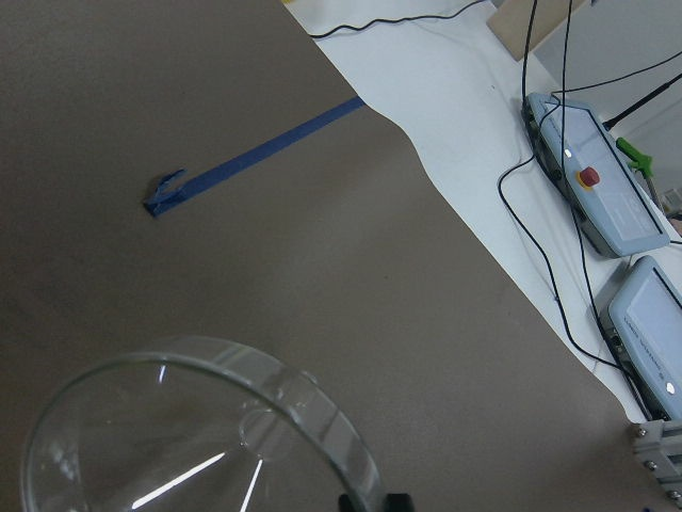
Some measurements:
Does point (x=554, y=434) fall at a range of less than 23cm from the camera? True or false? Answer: False
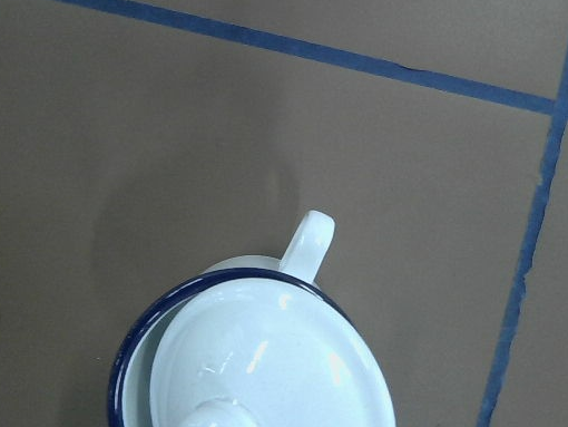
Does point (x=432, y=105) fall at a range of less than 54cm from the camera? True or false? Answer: True
